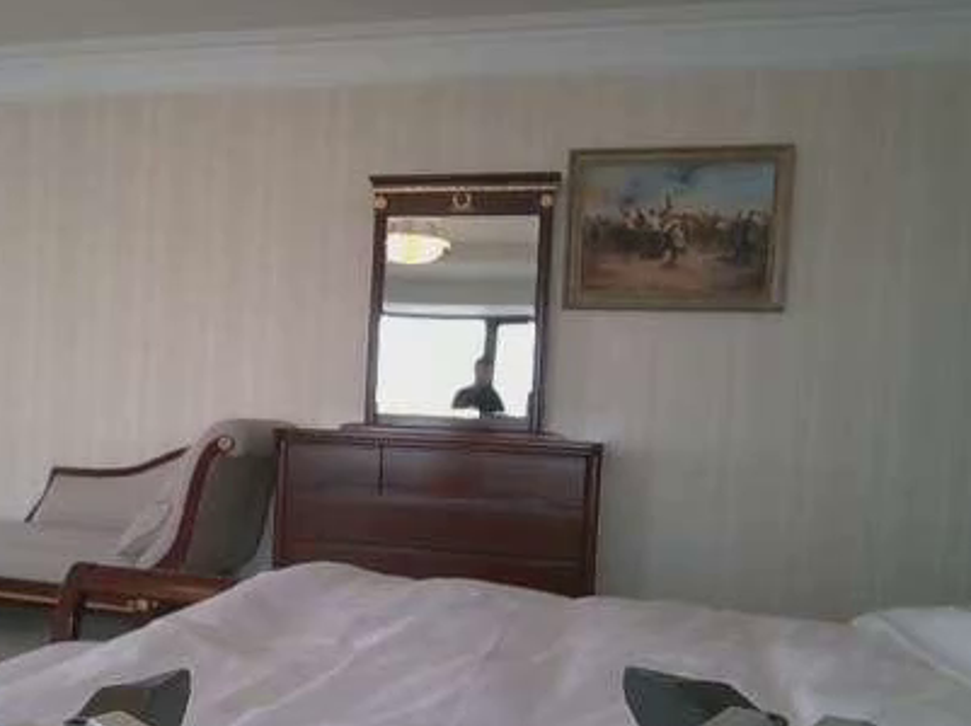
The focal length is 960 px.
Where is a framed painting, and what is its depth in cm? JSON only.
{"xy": [684, 226], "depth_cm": 352.8}
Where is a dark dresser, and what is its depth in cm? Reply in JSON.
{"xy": [502, 506], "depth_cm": 327.0}
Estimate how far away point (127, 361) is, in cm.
409.7
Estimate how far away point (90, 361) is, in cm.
413.7
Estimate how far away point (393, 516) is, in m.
3.366
